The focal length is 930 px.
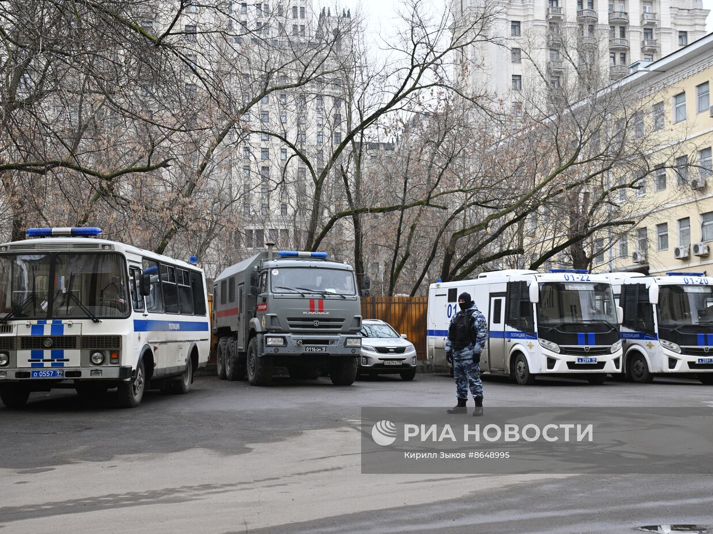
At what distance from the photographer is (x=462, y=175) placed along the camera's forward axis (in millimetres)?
31108

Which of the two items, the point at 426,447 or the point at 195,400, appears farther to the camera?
the point at 195,400

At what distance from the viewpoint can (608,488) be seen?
7.66m

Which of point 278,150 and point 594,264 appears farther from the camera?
point 594,264

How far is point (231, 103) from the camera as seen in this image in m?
13.9

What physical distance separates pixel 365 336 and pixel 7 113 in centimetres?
1378

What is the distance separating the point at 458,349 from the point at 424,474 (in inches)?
214

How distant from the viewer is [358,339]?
2064 centimetres

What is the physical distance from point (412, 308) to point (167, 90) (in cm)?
2018

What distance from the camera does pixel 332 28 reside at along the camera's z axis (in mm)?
27566

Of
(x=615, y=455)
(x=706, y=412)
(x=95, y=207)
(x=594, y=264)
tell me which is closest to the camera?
(x=615, y=455)

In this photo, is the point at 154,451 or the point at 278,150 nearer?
the point at 154,451

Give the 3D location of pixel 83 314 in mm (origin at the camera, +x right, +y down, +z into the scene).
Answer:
(-4236, 738, 14498)

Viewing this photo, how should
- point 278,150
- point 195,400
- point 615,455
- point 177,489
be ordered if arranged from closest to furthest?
point 177,489 < point 615,455 < point 195,400 < point 278,150

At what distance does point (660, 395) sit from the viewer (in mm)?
18112

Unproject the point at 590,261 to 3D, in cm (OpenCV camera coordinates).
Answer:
(887, -22, 3533)

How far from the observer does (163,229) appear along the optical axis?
27.1 meters

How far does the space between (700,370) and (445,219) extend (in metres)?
15.9

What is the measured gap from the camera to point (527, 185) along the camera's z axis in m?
30.5

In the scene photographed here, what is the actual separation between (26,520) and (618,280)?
20269 mm

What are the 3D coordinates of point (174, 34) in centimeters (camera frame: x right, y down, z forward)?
(-278, -355, 1426)

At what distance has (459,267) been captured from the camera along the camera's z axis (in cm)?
3176

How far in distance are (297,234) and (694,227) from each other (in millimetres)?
20530
